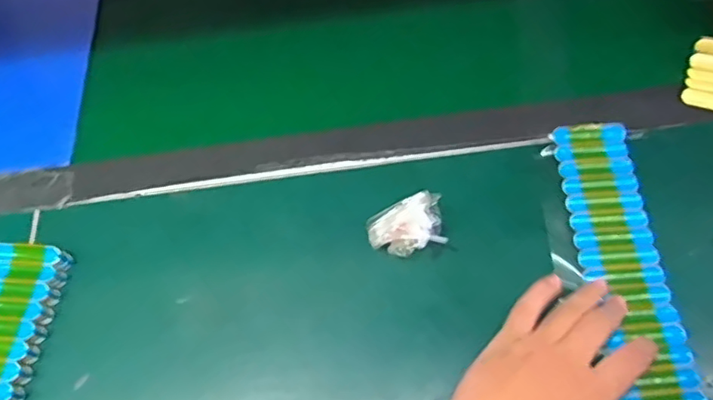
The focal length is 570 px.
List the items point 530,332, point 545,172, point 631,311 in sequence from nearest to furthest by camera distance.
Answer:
1. point 530,332
2. point 631,311
3. point 545,172

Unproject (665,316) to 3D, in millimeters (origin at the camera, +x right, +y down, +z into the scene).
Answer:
(234, 87, 436)

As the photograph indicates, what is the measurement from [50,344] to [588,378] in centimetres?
41.1

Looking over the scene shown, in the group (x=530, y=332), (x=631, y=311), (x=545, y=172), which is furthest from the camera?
(x=545, y=172)

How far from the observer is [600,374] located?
378 millimetres

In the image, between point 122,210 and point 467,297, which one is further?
point 122,210

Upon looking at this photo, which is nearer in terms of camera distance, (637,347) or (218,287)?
(637,347)

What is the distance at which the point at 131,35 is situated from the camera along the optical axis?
613 mm

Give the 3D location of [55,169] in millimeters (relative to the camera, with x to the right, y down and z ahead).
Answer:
(-286, -29, 544)

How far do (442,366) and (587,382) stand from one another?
105mm

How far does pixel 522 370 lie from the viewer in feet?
1.258

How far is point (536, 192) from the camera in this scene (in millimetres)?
485

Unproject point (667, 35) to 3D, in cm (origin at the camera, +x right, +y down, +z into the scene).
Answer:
(30.5, -16.2, 54.9)

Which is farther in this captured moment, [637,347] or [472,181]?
[472,181]

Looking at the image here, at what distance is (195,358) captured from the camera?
1.490 feet

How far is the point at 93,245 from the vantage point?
1.651ft

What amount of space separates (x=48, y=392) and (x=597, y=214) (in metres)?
0.459

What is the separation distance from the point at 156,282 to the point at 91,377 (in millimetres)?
85

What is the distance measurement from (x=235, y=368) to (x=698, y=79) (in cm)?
48.8

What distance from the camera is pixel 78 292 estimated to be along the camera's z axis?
19.17 inches

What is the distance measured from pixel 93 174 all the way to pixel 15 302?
131 mm

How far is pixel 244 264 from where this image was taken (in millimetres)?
482

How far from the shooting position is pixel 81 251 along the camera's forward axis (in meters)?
0.502
